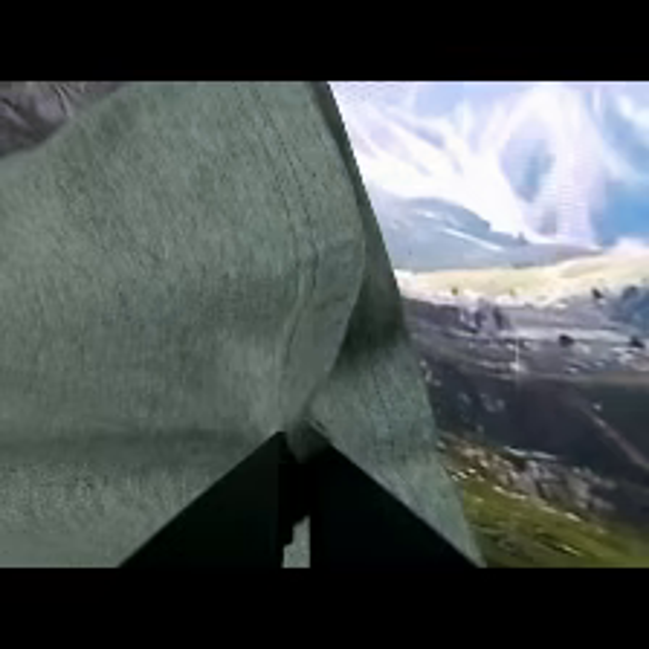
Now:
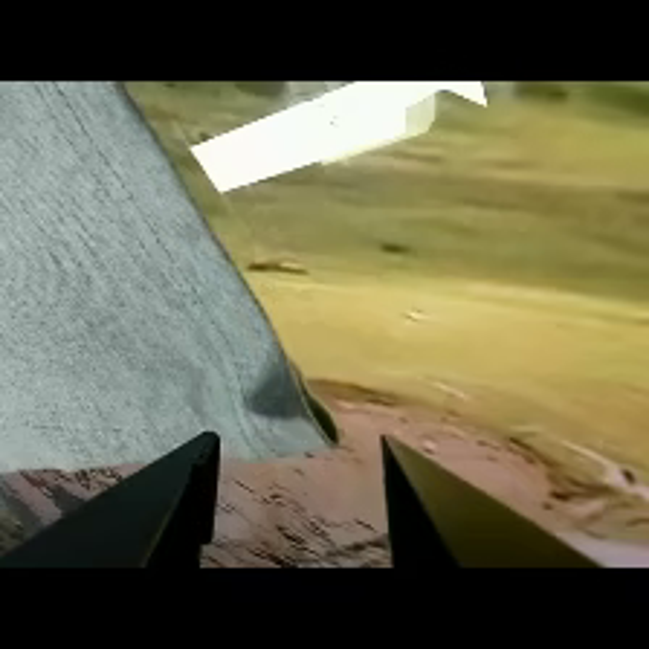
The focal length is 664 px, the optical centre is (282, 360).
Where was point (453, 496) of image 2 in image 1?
on the gripper
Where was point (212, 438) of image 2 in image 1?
on the gripper
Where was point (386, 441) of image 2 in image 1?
on the gripper
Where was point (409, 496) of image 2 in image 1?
on the gripper
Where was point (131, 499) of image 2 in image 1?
on the gripper
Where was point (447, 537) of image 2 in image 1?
on the gripper
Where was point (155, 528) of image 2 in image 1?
on the gripper
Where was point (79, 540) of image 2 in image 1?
on the gripper
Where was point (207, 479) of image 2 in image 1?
on the gripper
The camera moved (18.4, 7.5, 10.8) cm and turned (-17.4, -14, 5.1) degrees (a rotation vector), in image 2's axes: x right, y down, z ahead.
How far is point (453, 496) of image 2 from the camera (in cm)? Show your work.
Match in image 1: it moves with the camera, so can't triangulate
Estimated depth ≈ 14.9 cm
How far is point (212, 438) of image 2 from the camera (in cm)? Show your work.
Match in image 1: it moves with the camera, so can't triangulate
Estimated depth ≈ 19.0 cm
